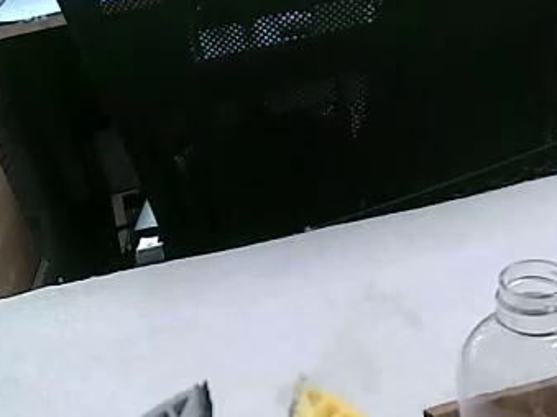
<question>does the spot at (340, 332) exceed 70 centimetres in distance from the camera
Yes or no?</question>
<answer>No.</answer>
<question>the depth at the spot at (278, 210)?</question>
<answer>67.6 centimetres.</answer>
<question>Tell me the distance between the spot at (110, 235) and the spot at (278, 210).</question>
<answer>146.6 centimetres.</answer>
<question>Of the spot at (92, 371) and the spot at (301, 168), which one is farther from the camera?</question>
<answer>The spot at (301, 168).</answer>
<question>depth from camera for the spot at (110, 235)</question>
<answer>206.3 centimetres.</answer>
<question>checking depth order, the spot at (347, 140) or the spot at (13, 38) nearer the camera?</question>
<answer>The spot at (347, 140).</answer>
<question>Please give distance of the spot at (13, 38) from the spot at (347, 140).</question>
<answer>131.8 centimetres.</answer>
